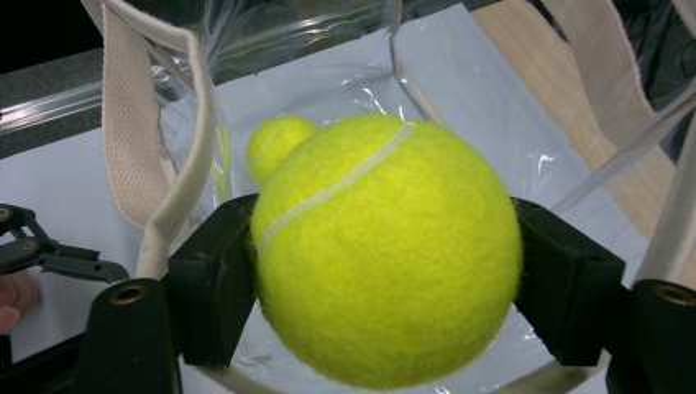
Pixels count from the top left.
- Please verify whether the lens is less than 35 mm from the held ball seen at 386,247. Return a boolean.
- false
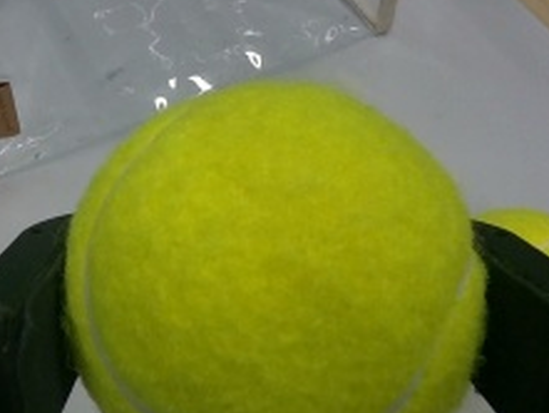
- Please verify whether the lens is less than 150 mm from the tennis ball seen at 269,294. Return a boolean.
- true
